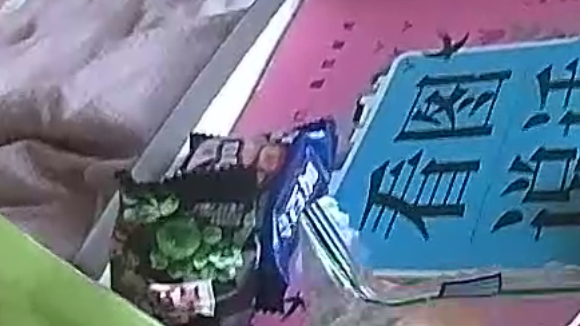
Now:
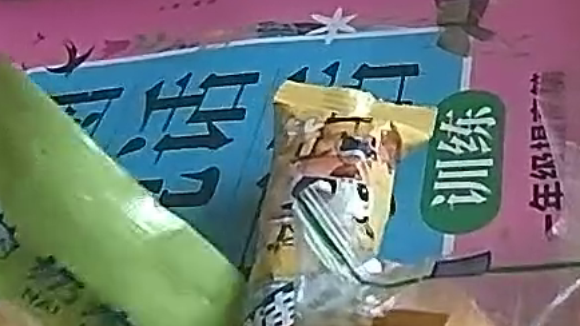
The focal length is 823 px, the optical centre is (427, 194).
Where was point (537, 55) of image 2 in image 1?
out of view
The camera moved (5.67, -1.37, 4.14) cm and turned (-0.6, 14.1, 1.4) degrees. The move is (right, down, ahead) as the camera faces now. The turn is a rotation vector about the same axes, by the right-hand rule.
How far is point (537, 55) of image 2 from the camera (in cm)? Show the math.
Same point in image 1: out of view, so can't triangulate
Estimated depth ≈ 23.4 cm
